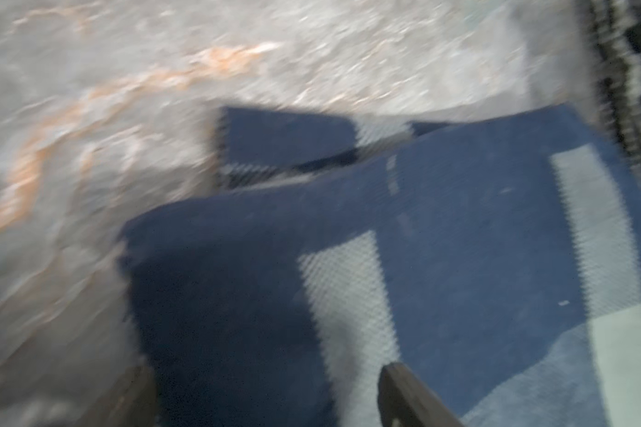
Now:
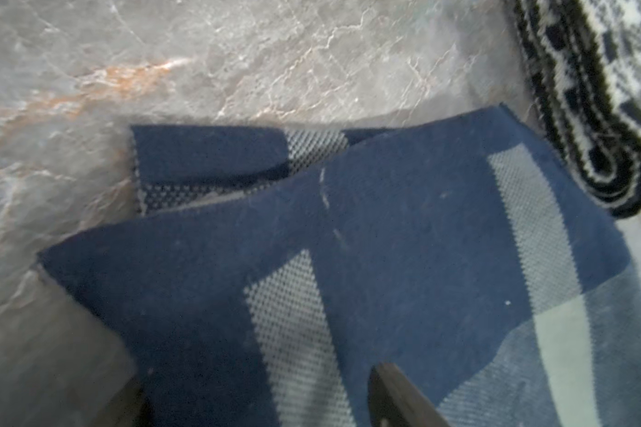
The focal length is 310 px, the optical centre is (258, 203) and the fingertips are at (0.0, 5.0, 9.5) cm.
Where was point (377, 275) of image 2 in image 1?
[436, 262]
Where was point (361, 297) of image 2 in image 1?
[420, 281]
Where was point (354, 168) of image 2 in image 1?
[419, 158]
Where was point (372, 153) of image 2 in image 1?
[437, 144]
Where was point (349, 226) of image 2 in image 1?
[412, 213]
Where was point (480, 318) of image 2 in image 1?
[535, 316]
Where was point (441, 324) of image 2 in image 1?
[495, 316]
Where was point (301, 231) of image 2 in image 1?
[366, 214]
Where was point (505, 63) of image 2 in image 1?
[574, 66]
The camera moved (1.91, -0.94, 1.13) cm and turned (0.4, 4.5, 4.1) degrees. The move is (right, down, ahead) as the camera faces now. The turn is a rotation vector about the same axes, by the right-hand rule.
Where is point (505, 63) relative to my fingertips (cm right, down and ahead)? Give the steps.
Same point in image 1: (574, 66)
Lens distortion: small
Without the rotation = (574, 66) rotated by (-0.4, -4.5, -4.1) degrees = (518, 58)
Disparity in x = 518 - 505 = 13 px
Pixels from centre = 518 - 258 = 260 px
Depth = (focal length * move right - pixels from centre * move ahead) / disparity = (310 * 1.91 - 260 * 1.13) / 13 = (592.1 - 293.8) / 13 = 298.3 / 13 = 22.9 cm
Right of the camera ≈ 18.3 cm
Down from the camera ≈ -9.7 cm
From the fingertips = (right, down, depth) - fingertips = (18.3, -9.7, 22.9) - (0.0, 5.0, 9.5) = (18.3, -14.7, 13.4) cm
If I closed now, would that point be between the fingertips? no
